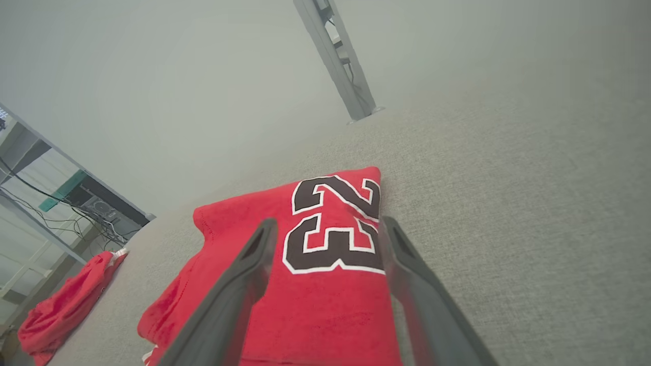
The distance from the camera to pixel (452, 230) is 16 centimeters.
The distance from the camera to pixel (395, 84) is 59 centimeters.
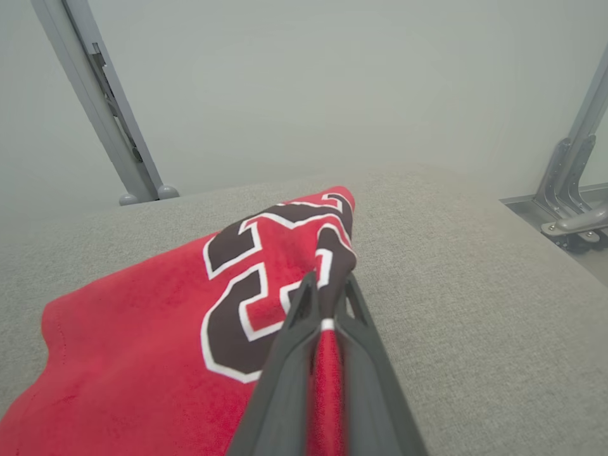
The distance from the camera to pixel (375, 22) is 54 centimeters.
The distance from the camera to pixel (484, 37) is 57 centimeters.
